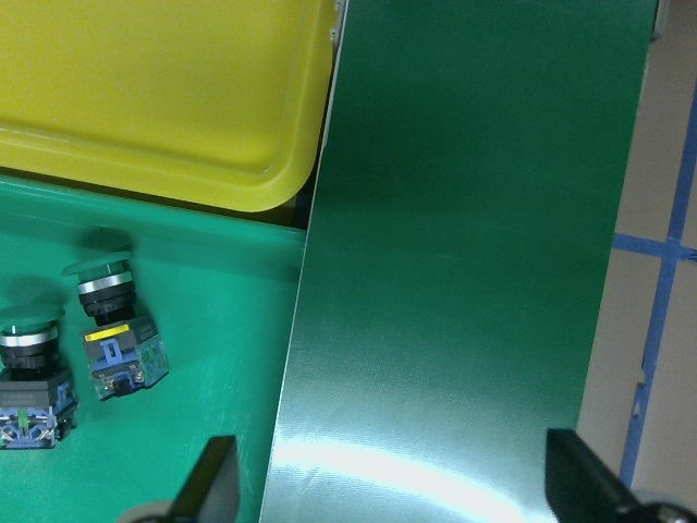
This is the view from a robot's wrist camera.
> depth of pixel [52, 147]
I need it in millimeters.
278 mm.
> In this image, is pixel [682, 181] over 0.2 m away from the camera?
Yes.
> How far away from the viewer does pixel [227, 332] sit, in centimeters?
31.1 cm.
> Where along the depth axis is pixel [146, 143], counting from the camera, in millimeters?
304 mm.
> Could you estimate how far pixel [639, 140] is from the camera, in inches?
12.7 in.
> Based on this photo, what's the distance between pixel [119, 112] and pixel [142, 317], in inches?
4.8 in.
